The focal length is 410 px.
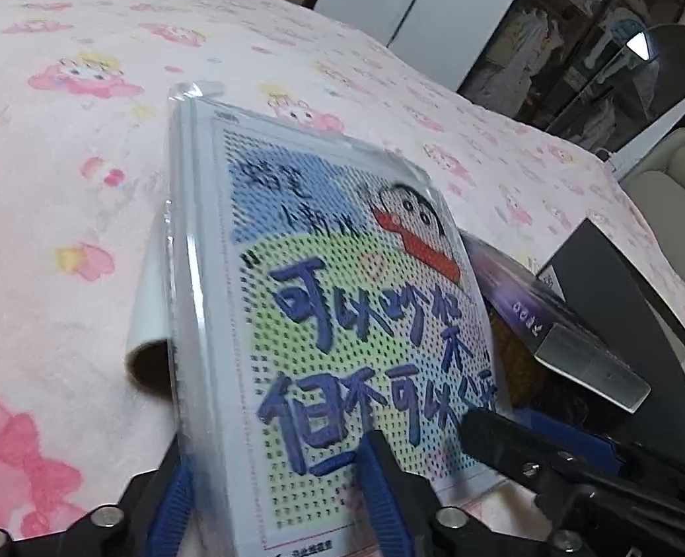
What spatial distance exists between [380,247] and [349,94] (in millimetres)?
381

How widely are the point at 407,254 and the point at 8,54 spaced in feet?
1.181

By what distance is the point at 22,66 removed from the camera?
0.212m

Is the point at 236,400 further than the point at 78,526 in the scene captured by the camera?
Yes

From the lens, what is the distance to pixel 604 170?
1143 mm

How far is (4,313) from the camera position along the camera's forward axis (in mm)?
109

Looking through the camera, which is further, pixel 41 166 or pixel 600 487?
pixel 41 166

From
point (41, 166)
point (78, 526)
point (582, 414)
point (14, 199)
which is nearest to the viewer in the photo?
point (78, 526)

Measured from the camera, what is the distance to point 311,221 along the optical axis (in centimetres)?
15.3

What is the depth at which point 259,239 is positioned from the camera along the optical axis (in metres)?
0.133

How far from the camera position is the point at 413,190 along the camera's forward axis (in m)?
0.221

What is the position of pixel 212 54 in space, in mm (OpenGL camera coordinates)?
(-131, 256, -388)

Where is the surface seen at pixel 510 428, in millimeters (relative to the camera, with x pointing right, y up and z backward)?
(61, -49, -127)

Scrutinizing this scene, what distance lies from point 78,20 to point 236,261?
0.476m

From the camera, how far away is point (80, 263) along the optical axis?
0.142 metres

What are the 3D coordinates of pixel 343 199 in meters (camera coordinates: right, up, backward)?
(0.001, 0.034, -0.173)

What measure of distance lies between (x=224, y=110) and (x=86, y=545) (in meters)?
0.161

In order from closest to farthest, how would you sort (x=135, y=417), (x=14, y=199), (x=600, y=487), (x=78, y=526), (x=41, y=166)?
(x=78, y=526) < (x=600, y=487) < (x=135, y=417) < (x=14, y=199) < (x=41, y=166)

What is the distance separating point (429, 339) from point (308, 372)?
0.214ft

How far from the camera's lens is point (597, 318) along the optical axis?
260mm

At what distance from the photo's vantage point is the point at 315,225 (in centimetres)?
15.4

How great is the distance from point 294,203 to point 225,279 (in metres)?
0.047

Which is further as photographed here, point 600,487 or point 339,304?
point 339,304
